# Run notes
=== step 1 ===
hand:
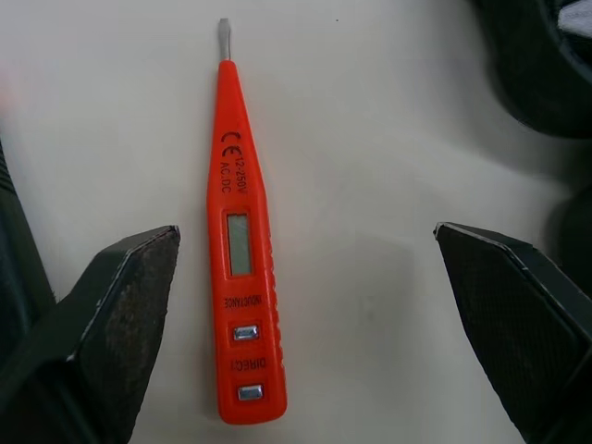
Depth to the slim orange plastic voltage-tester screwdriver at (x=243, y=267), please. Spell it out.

ten centimetres

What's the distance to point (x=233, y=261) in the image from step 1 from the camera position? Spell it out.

ten centimetres

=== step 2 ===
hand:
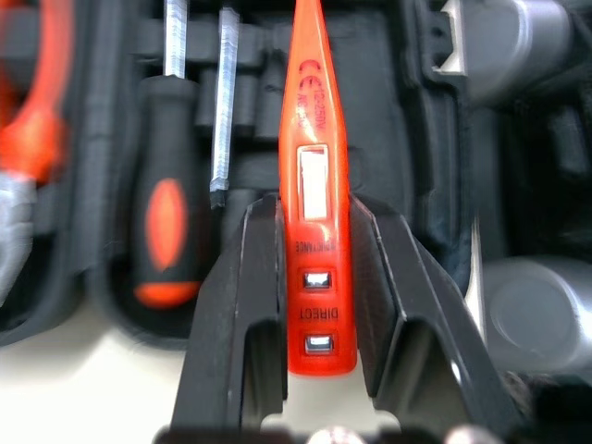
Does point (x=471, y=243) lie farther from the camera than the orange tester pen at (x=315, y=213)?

yes

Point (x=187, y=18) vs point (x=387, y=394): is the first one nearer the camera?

no

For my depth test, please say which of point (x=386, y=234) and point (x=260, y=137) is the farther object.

point (x=260, y=137)

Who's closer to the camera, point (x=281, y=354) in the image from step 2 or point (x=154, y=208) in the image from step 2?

point (x=281, y=354) in the image from step 2

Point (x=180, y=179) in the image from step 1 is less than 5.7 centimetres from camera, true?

no

